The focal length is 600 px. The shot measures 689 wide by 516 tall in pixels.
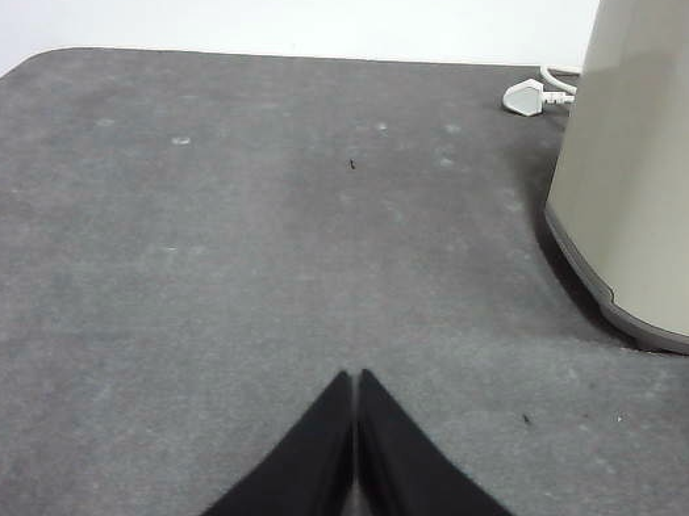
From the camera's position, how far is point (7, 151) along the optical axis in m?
0.47

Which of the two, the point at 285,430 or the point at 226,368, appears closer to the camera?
the point at 285,430

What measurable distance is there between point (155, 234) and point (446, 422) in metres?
0.22

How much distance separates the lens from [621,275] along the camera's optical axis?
0.29 meters

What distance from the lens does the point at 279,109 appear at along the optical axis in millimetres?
564

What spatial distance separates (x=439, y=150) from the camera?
1.662 ft

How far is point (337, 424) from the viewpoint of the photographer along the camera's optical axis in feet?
0.32

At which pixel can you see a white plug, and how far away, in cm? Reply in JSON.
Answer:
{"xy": [523, 97], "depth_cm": 58.0}

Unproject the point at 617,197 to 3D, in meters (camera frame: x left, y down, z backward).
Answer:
(-0.133, -0.030, -0.289)

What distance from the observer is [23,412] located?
0.860 feet

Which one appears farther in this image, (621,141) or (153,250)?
(153,250)

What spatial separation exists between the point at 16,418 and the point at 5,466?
0.98 inches

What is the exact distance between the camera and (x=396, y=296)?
1.112 ft

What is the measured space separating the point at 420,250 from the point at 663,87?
16.8 cm

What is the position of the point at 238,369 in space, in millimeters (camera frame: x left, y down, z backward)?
(50, 53, -288)

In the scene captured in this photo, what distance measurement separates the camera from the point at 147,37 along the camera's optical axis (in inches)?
27.00

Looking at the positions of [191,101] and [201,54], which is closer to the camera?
[191,101]

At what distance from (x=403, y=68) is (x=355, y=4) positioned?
0.292 ft

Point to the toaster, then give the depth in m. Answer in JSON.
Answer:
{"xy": [675, 164], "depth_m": 0.253}
